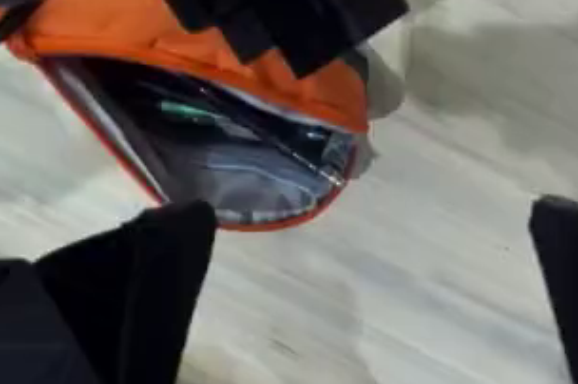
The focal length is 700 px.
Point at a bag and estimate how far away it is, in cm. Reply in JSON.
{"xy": [231, 134], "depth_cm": 41.9}
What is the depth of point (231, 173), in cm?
40.9
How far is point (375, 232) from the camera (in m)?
0.46
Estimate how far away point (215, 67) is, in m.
0.34
